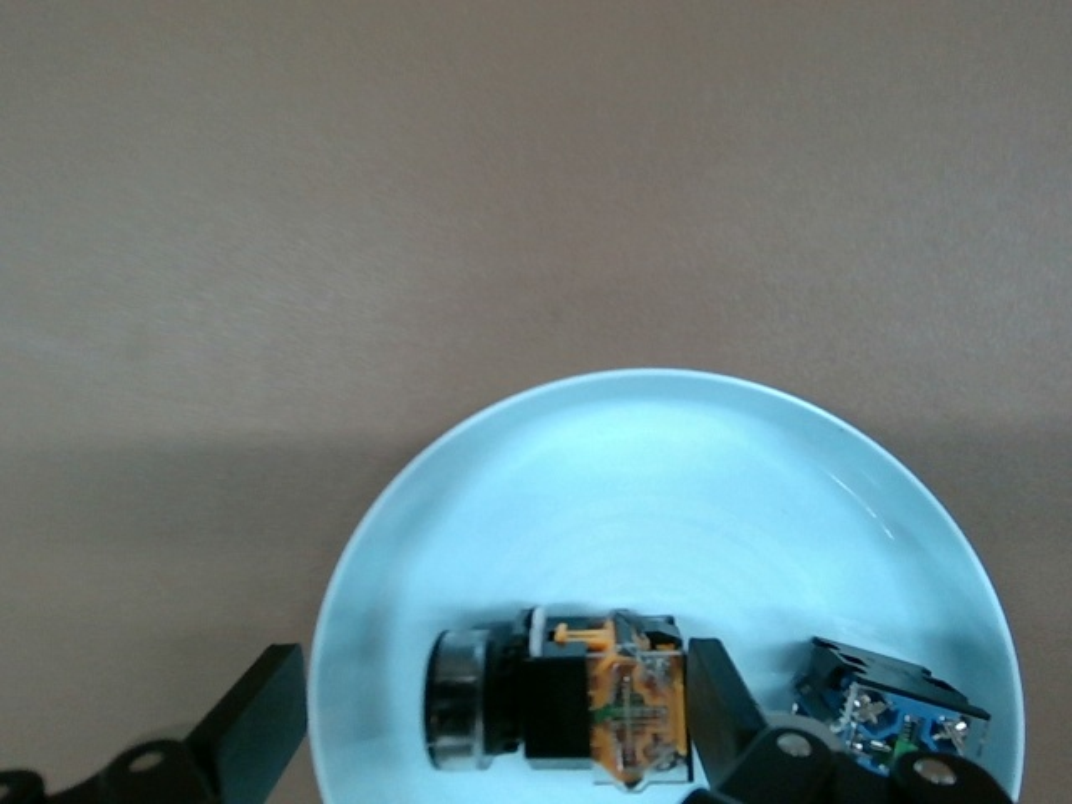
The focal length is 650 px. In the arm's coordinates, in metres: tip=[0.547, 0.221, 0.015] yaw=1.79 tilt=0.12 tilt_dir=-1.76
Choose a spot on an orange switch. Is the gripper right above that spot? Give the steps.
Orange switch: at (561, 695)
Where the gripper would land: (500, 654)
Error right in the picture ≈ 0.016 m
Error up in the picture ≈ -0.009 m
Picture right, in the arm's axes = (cos(yaw), sin(yaw)) = (cos(1.79), sin(1.79)) = (-0.217, 0.976)
Picture up, in the arm's axes = (-sin(yaw), cos(yaw)) = (-0.976, -0.217)
Move = error right × picture right + error up × picture up = 0.016 × (-0.217, 0.976) + (-0.009) × (-0.976, -0.217) = (0.005, 0.018) m
New position = tip + move = (0.547, 0.221) + (0.005, 0.018) = (0.552, 0.239) m
Length of the move = √(0.005² + 0.018²) = 0.019 m
Lined up (within 0.02 m)? 0.019 < 0.02, so yes
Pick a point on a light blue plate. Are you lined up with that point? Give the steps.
Light blue plate: at (672, 471)
Where the gripper would land: (500, 654)
Error right in the picture ≈ 0.045 m
Error up in the picture ≈ 0.043 m
Picture right, in the arm's axes = (cos(yaw), sin(yaw)) = (cos(1.79), sin(1.79)) = (-0.217, 0.976)
Picture up, in the arm's axes = (-sin(yaw), cos(yaw)) = (-0.976, -0.217)
Move = error right × picture right + error up × picture up = 0.045 × (-0.217, 0.976) + 0.043 × (-0.976, -0.217) = (-0.052, 0.035) m
New position = tip + move = (0.547, 0.221) + (-0.052, 0.035) = (0.495, 0.256) m
Length of the move = √((-0.052)² + 0.035²) = 0.063 m
Lined up (within 0.02 m)? 0.063 ≥ 0.02, so no
